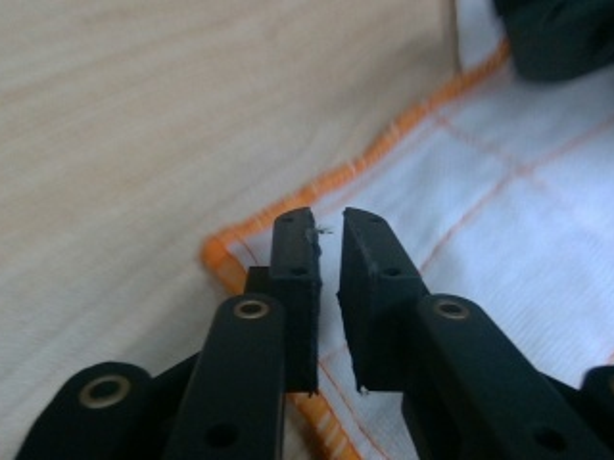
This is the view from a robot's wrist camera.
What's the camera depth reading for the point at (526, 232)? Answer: 143 mm
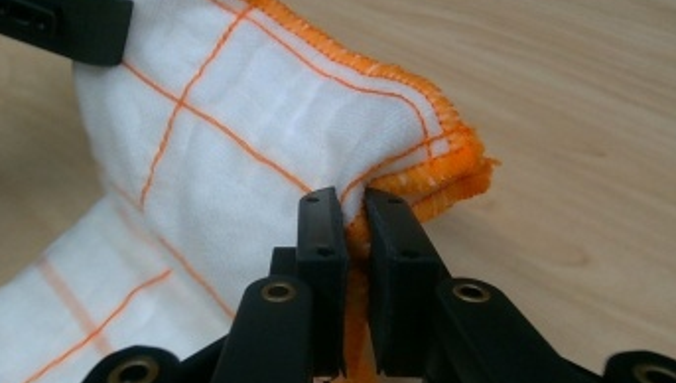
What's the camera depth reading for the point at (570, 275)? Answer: 177 mm
